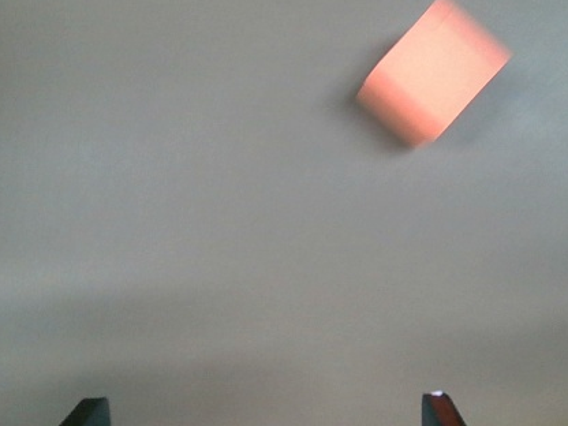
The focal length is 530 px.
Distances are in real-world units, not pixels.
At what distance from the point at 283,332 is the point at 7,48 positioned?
0.980ft

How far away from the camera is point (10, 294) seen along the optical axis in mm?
408

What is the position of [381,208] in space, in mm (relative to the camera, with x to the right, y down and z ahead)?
(73, -4, 392)

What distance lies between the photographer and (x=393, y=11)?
38.7 centimetres

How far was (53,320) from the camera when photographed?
0.41 meters

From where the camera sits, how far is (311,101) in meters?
0.39

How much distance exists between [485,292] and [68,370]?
12.63 inches

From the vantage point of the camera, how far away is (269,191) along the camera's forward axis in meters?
0.40

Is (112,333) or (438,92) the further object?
(112,333)

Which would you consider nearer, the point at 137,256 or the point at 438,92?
the point at 438,92

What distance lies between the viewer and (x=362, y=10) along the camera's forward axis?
15.29 inches

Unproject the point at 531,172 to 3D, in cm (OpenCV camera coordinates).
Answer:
(18.5, -3.0, 38.6)

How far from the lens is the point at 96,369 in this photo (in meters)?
0.41

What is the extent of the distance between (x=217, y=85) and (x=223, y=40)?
1.33 inches

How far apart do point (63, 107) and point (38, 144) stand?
3.4cm

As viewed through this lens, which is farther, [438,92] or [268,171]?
[268,171]

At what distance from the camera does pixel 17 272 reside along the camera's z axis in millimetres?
408

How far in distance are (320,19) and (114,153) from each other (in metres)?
0.18

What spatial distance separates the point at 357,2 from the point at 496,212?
18.8 centimetres

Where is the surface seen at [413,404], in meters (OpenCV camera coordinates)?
(0.097, 0.145, 0.395)

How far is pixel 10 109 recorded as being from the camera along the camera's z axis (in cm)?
40.4
